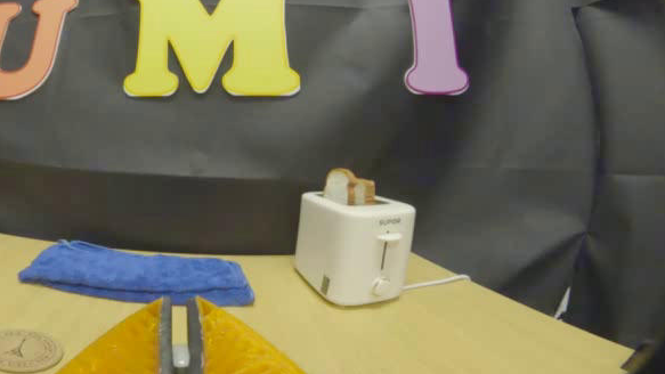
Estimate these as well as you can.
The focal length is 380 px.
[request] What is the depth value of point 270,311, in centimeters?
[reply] 48.9 centimeters
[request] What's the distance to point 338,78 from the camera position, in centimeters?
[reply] 67.8 centimeters
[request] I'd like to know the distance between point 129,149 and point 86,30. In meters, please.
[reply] 0.335 meters
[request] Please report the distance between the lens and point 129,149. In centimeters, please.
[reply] 61.6 centimeters
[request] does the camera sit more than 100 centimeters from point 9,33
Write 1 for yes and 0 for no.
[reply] 0
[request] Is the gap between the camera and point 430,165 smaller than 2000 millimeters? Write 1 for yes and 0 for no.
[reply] 1
